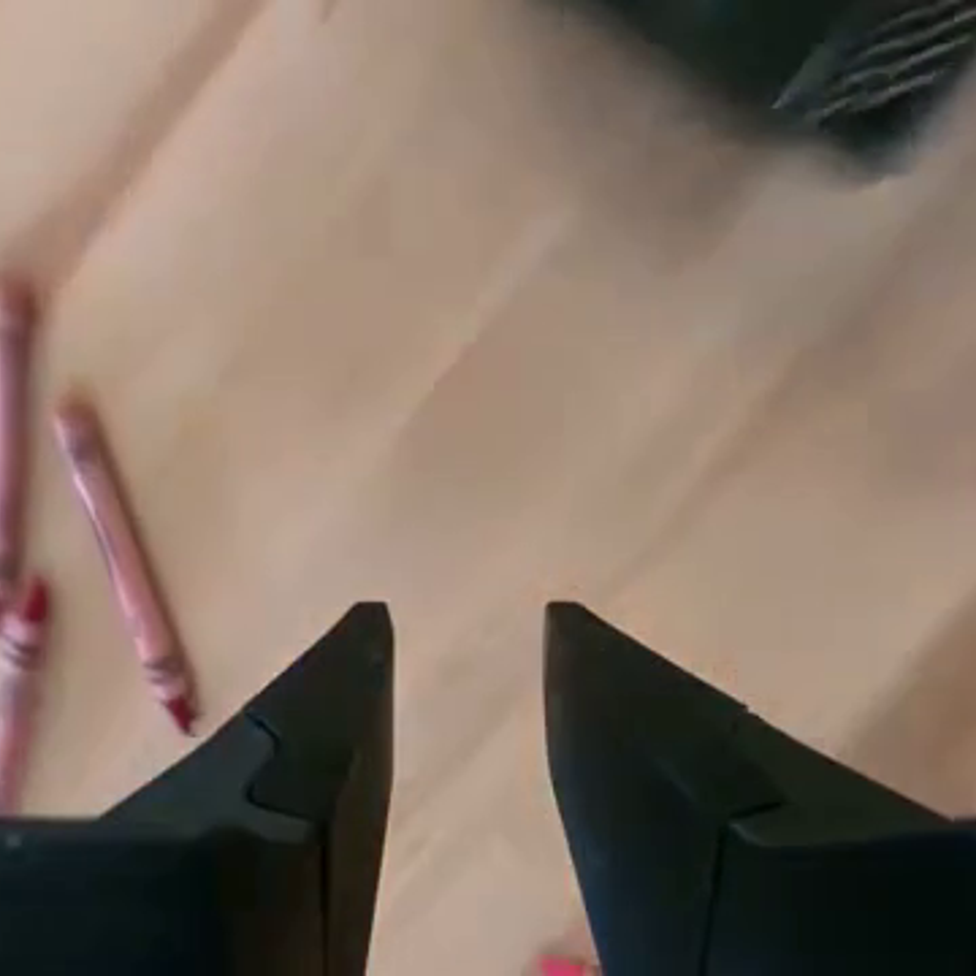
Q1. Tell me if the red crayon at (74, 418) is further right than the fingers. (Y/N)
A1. N

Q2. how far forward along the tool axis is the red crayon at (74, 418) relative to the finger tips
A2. 121 mm

